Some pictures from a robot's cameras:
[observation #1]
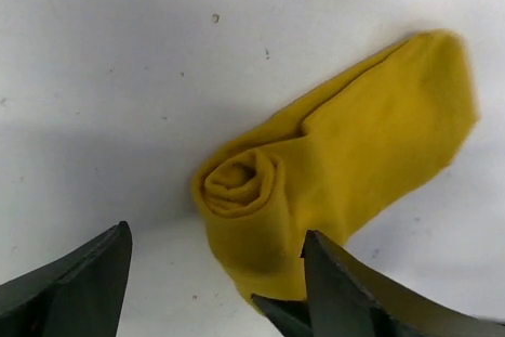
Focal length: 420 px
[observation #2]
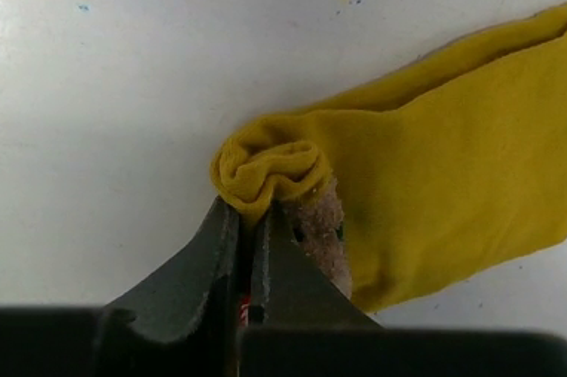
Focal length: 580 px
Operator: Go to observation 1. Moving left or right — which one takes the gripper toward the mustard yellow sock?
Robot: right
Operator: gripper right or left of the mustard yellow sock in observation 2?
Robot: left
